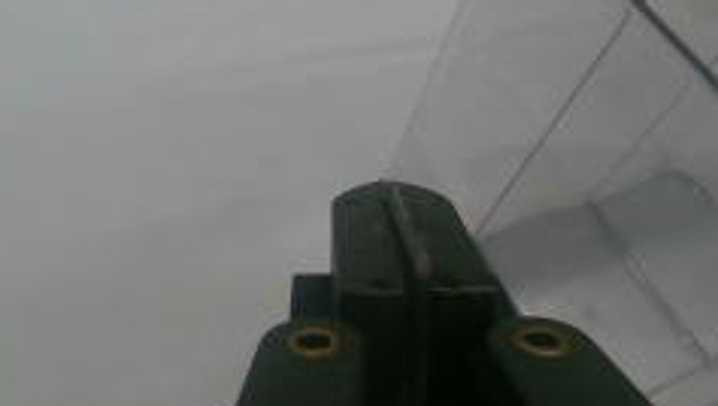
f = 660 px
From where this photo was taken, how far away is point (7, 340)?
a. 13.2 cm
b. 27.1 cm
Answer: a
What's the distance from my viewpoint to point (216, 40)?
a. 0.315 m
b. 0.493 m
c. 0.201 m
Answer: c
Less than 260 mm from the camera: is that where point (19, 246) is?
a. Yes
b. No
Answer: a
